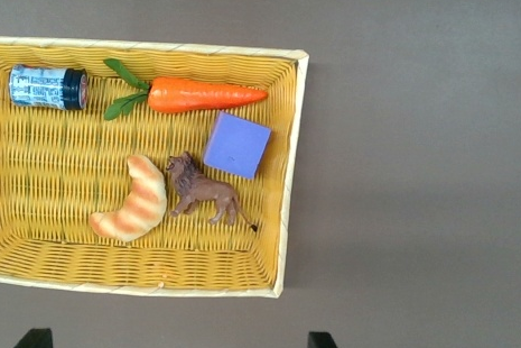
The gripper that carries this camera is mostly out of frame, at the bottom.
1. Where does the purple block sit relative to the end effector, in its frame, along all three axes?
right 41 millimeters, up 64 millimeters, forward 338 millimeters
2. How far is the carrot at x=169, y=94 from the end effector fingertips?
384 millimeters
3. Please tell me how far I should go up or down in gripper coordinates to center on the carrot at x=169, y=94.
up 123 millimeters
